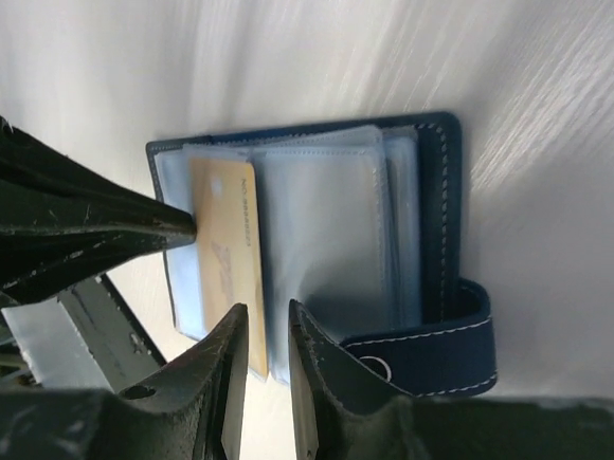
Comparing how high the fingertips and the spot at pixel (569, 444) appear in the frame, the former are higher.
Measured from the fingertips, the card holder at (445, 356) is 0.065 metres away.
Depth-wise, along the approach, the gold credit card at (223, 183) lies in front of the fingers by 0.045 metres.
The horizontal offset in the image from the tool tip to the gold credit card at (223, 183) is 0.018 metres to the left.
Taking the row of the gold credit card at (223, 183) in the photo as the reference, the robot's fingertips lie below it.
